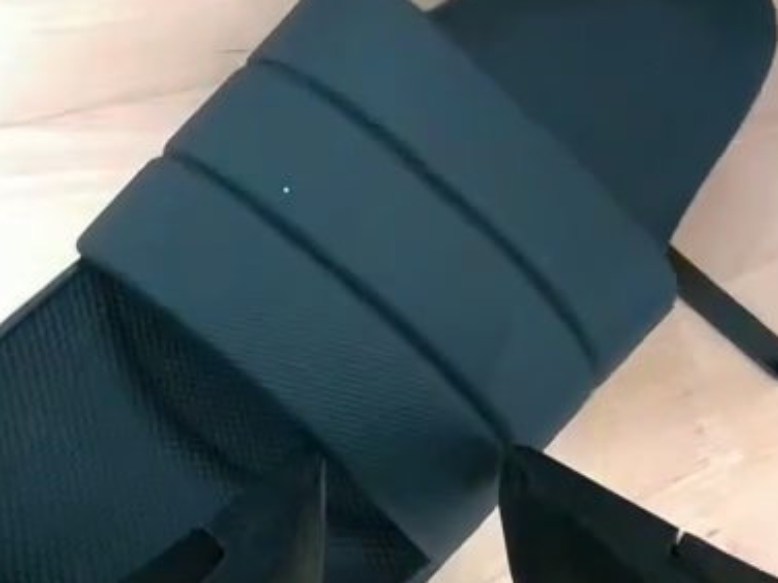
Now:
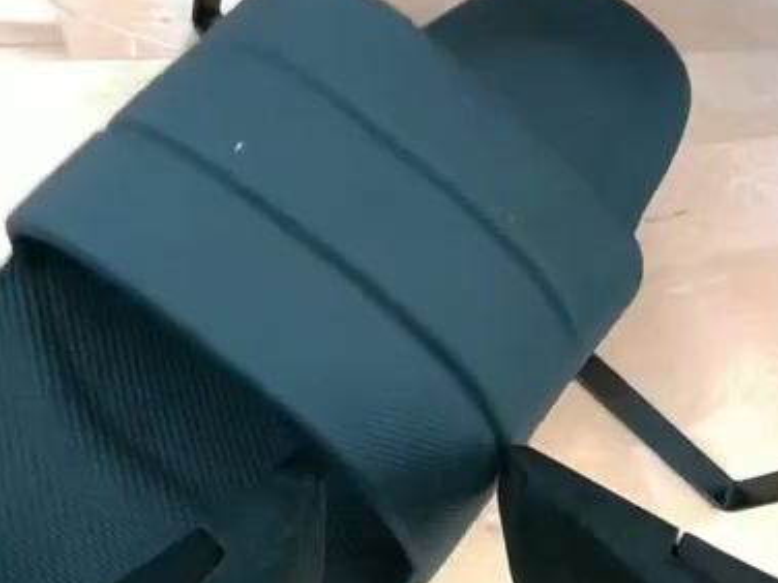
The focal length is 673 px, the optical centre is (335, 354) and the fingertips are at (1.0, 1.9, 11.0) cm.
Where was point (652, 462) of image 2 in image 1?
[704, 331]
